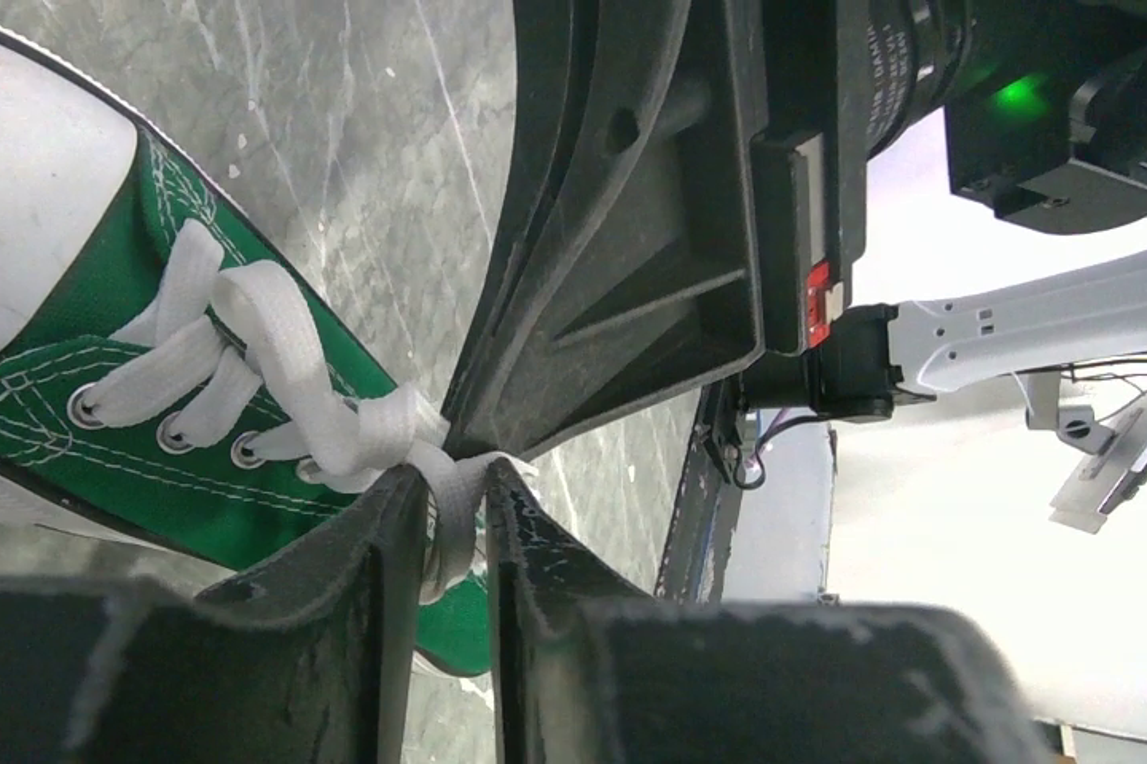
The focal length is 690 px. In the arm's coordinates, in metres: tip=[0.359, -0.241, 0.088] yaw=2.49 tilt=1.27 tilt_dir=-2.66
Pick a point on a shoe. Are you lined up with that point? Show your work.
Shoe: at (56, 287)
Where the gripper would land if lowered vertically: (456, 467)
Error right in the picture ≈ -0.067 m
Error up in the picture ≈ 0.030 m
Picture right, in the arm's axes = (cos(yaw), sin(yaw)) = (cos(2.49), sin(2.49)) = (-0.795, 0.606)
Picture up, in the arm's axes = (-sin(yaw), cos(yaw)) = (-0.606, -0.795)
Move = error right × picture right + error up × picture up = -0.067 × (-0.795, 0.606) + 0.030 × (-0.606, -0.795) = (0.035, -0.064) m
Target = tip + move = (0.359, -0.241) + (0.035, -0.064) = (0.394, -0.305) m
Length of the move = √(0.035² + (-0.064)²) = 0.073 m
Lined up (within 0.02 m)? 0.073 ≥ 0.02, so no
